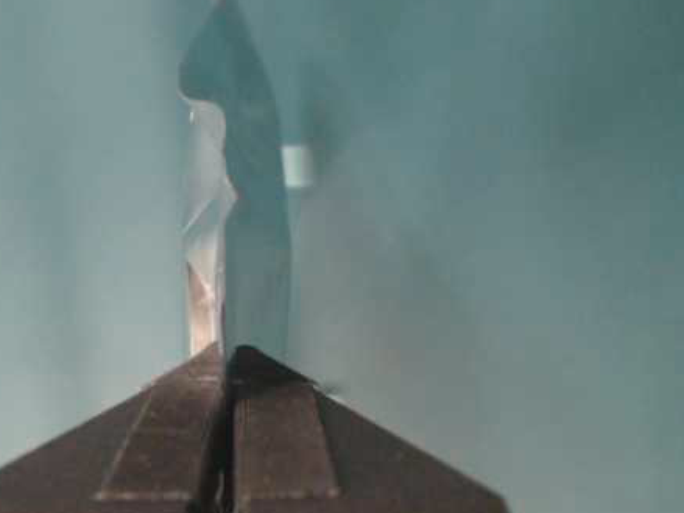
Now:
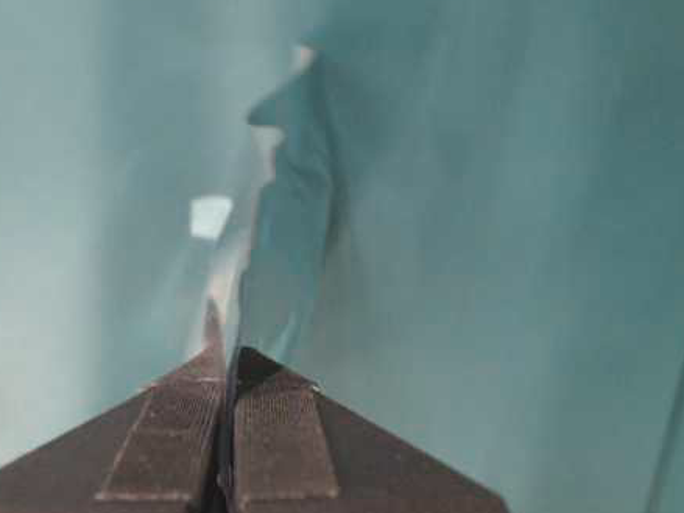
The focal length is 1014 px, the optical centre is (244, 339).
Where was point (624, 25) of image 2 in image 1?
out of view
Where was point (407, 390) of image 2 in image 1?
[504, 295]
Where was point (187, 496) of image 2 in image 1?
on the gripper
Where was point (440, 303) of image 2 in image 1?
[515, 201]
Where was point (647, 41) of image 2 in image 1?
out of view
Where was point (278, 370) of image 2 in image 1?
on the gripper
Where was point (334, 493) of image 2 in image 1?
on the gripper
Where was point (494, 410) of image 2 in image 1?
[598, 299]
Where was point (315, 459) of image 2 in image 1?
on the gripper
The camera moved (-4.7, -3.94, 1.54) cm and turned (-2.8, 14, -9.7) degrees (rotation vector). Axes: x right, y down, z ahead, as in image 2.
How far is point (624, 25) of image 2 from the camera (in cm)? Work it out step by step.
Same point in image 1: out of view, so can't triangulate
Depth ~ 27.8 cm
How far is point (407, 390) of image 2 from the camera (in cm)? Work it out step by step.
Same point in image 1: (504, 295)
Lens distortion: small
With the camera's turn undone = (504, 295) rotated by (2.8, -14, 9.7) degrees = (260, 270)
Disparity in x = 260 - 407 = -147 px
Pixels from centre = 260 - 244 = 16 px
Depth = (focal length * move right - pixels from centre * move ahead) / disparity = (1014 * (-4.7) - 16 * 1.54) / (-147) = (-4765.8 - 24.64) / (-147) = -4790.44 / (-147) = 32.6 cm
